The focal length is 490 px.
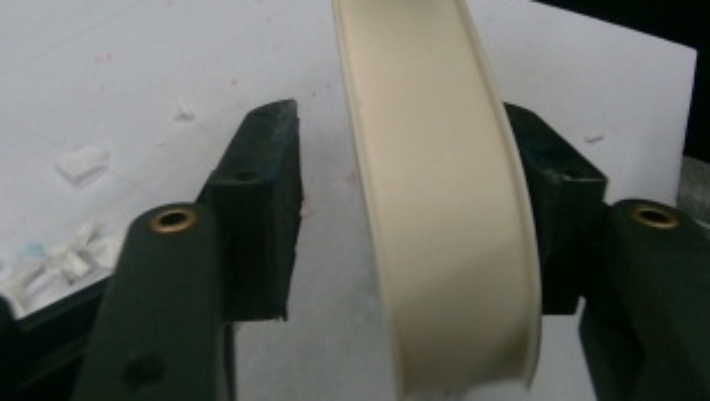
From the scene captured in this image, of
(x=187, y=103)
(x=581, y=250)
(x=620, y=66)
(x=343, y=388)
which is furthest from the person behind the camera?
(x=620, y=66)

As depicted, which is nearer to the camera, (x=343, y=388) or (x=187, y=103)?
(x=343, y=388)

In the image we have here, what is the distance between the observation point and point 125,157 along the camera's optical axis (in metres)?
0.235

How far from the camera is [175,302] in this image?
0.065 m

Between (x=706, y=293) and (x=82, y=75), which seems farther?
(x=82, y=75)

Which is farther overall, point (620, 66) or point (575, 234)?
point (620, 66)

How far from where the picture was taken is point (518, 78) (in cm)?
30.3

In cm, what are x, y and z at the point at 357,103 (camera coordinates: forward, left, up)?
(8.5, 0.0, 1.7)

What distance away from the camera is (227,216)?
0.083 metres

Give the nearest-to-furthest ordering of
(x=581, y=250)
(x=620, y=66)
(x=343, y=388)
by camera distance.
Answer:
(x=581, y=250) < (x=343, y=388) < (x=620, y=66)

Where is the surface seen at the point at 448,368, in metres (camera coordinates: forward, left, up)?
(0.079, -0.015, -0.027)

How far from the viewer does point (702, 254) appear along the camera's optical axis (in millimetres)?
70

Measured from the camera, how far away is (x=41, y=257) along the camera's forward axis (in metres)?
0.196

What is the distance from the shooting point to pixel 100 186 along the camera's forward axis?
0.728ft

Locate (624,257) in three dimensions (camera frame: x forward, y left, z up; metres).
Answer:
(0.072, -0.040, -0.008)

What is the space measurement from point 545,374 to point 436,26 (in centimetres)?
13.8

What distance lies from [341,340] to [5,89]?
230 millimetres

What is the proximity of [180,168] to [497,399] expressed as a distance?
16.7 cm

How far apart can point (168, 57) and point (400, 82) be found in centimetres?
24.8

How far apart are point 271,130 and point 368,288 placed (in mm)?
108

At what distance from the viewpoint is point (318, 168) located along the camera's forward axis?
238 millimetres

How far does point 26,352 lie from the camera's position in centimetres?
7.0

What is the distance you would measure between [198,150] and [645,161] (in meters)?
0.231
